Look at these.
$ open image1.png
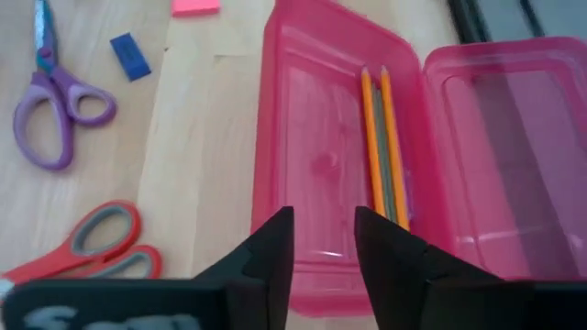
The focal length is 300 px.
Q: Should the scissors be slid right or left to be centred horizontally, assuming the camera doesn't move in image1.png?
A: right
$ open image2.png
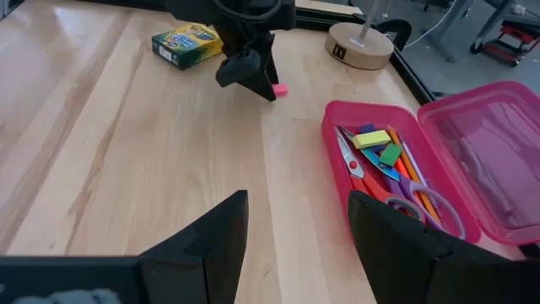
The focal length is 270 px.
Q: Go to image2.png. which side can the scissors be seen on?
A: right
